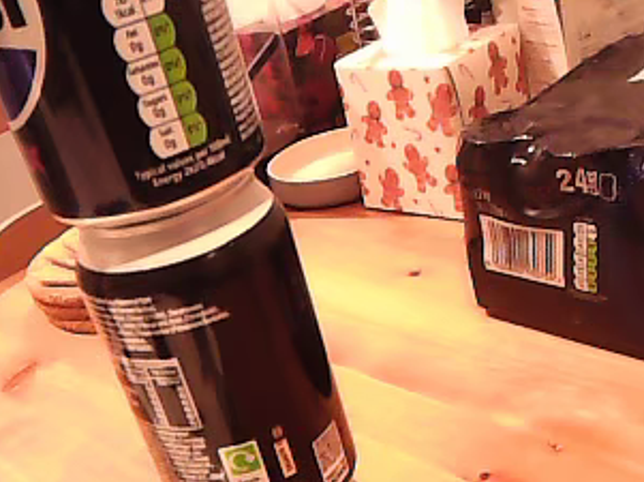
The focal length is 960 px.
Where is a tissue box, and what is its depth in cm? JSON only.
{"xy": [407, 110], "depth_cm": 72.3}
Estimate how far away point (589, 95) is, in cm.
57.5
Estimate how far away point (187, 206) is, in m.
0.242
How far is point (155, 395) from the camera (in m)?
0.273
